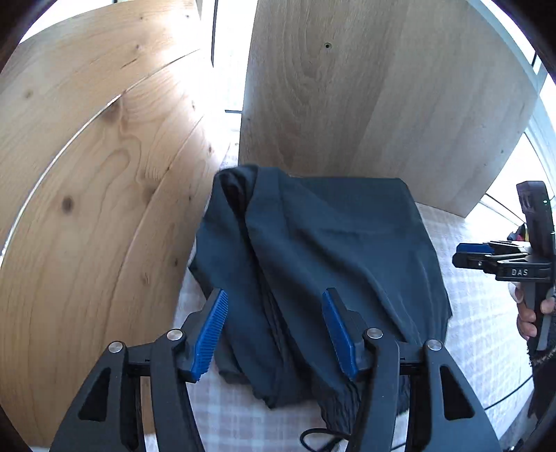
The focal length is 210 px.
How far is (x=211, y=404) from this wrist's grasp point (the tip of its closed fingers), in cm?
14.8

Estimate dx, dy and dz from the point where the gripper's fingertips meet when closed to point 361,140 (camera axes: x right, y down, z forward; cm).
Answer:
(13.1, -17.9, 14.9)

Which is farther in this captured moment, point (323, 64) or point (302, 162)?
point (302, 162)

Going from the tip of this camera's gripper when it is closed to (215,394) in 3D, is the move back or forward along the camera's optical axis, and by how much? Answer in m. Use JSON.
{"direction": "forward", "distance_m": 0.033}

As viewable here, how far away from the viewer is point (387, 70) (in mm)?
187

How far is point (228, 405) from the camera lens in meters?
0.159

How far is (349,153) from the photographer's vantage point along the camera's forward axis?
0.981 ft

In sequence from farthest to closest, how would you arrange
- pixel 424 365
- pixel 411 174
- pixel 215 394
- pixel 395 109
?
pixel 411 174 → pixel 395 109 → pixel 215 394 → pixel 424 365

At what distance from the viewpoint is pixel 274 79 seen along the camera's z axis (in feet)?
0.713

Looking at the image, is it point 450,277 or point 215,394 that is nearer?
point 215,394

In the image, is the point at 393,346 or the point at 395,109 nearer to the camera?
the point at 393,346

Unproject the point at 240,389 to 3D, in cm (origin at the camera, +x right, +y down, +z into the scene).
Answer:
(-3.3, 15.2, 17.1)

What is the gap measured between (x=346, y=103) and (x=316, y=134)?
65mm

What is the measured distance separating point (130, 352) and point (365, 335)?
9.3 cm

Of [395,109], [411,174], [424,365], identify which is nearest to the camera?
[424,365]

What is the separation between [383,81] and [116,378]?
356mm

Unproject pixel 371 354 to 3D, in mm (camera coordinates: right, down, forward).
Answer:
(35, 43, 62)

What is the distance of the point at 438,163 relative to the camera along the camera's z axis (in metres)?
0.282

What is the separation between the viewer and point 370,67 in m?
0.189

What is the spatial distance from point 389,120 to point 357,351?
309mm

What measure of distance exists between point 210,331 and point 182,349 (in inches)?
0.67

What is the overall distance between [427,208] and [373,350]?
0.397 metres

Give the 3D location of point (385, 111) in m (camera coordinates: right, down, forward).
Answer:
(0.158, -0.177, 0.235)

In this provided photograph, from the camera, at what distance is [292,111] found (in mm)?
255

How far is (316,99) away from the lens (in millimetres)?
239

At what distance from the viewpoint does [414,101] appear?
0.689ft

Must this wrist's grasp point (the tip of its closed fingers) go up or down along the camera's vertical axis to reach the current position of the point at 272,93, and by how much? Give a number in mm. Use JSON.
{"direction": "up", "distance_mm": 220}
